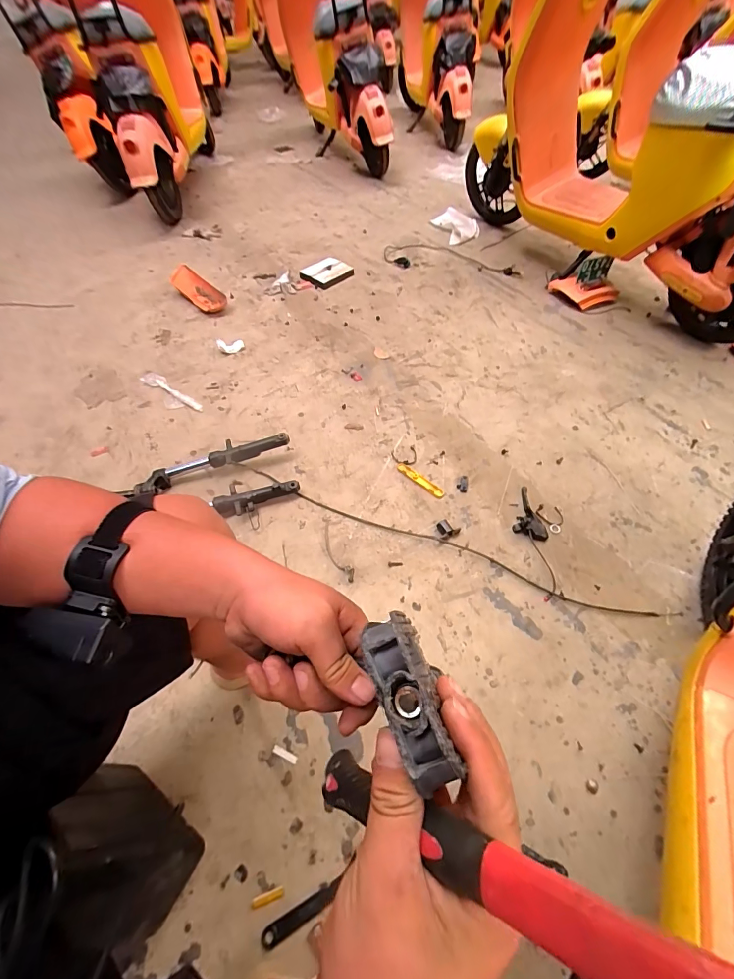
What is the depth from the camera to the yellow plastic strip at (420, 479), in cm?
106.8
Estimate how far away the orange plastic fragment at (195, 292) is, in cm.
150.2
